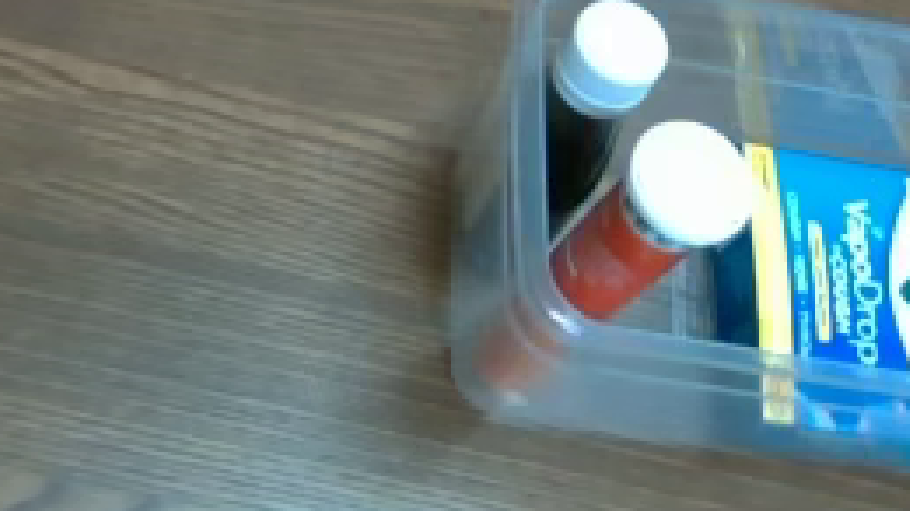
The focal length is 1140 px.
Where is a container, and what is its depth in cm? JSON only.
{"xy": [820, 82], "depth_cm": 39.9}
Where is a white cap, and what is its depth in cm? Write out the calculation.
Position in the image: (610, 61)
Edge pixels: (582, 113), (640, 9)
Size in pixels = sqrt((640 - 582)^2 + (113 - 9)^2) = 119 px
Physical size ≈ 3.5 cm
Depth = focal length * physical size / size in pixels = 1140 * 3.5 / 119 = 33.5 cm
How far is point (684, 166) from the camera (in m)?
0.289
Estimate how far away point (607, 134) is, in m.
0.352
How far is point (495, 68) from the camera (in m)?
0.464
